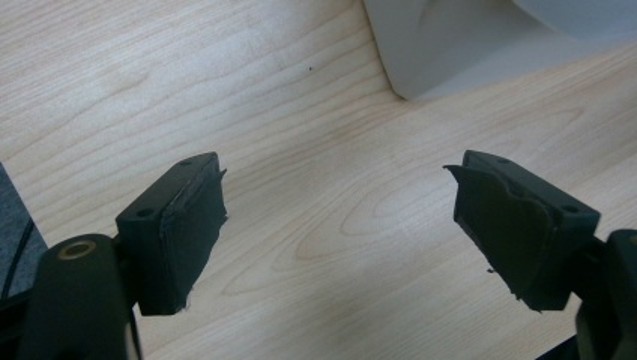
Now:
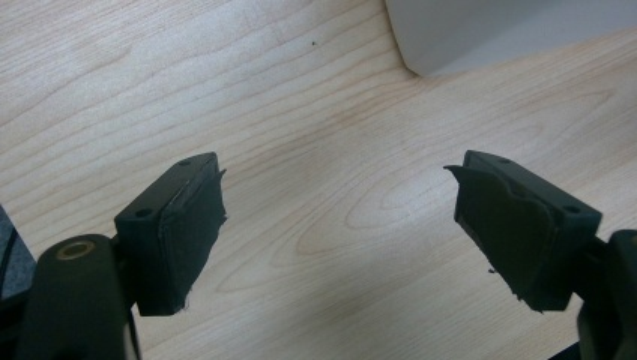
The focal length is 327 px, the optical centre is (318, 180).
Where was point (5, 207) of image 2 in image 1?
[33, 216]
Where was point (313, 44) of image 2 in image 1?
[310, 69]
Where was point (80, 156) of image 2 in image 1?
[101, 170]
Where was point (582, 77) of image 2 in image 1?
[554, 96]
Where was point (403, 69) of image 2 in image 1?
[391, 92]
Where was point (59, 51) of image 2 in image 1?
[86, 78]
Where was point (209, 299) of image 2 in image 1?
[215, 301]
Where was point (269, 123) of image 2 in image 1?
[271, 140]
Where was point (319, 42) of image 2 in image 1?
[315, 68]
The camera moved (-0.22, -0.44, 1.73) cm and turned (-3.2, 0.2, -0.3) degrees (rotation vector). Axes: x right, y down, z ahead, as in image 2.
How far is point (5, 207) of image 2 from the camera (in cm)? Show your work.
Match in image 1: (33, 216)
Lens distortion: small
Without the rotation = (33, 216) rotated by (3.2, -0.2, 0.3) degrees = (32, 196)
Disparity in x = 32 - 5 = 27 px
Pixels from centre = 32 - 318 = -286 px
Depth = (focal length * move right - pixels from centre * move ahead) / disparity = (327 * (-0.22) - (-286) * 1.73) / 27 = (-71.94 - (-494.78)) / 27 = 422.84 / 27 = 15.7 cm
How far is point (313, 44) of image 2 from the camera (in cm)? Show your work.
Match in image 1: (310, 69)
Lens distortion: small
Without the rotation = (310, 69) rotated by (3.2, -0.2, 0.3) degrees = (309, 48)
Disparity in x = 309 - 313 = -4 px, too small to triangulate
Depth by eye ~ 17.3 cm
